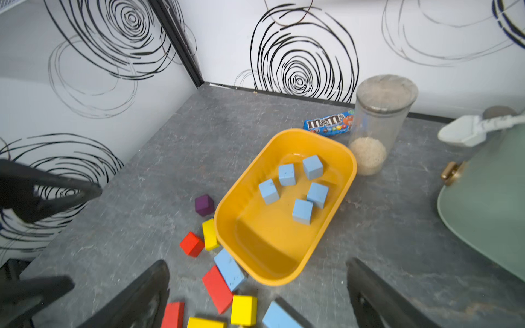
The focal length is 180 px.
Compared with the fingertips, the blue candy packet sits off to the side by 17.4 cm right.
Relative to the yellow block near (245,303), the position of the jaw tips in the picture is higher.
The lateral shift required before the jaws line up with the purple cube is 10.6 cm left.
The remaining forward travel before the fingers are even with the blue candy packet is 35.0 cm.
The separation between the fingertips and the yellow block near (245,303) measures 21.5 cm.
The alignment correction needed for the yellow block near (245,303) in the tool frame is 1.8 cm left and 19.6 cm down.
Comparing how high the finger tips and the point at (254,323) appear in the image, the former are higher.
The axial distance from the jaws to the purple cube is 22.9 cm.
